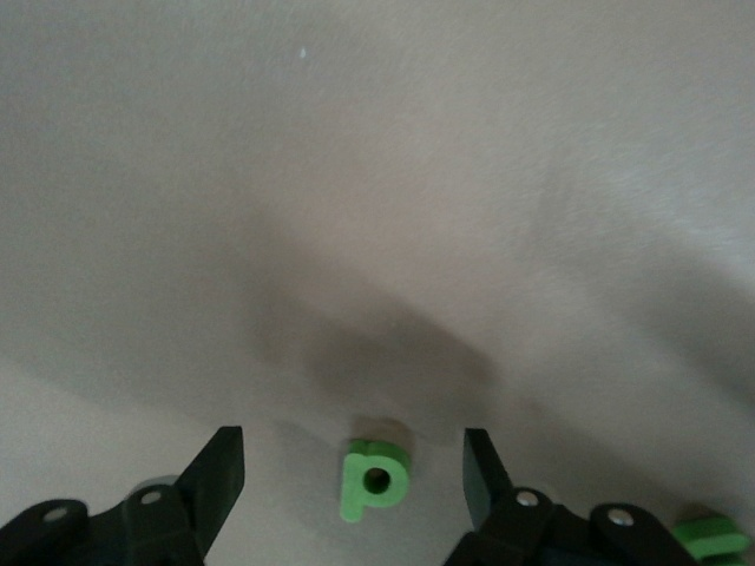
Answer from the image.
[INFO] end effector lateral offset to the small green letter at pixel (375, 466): 0.8 cm to the right
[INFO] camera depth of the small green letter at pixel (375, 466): 16.0 cm
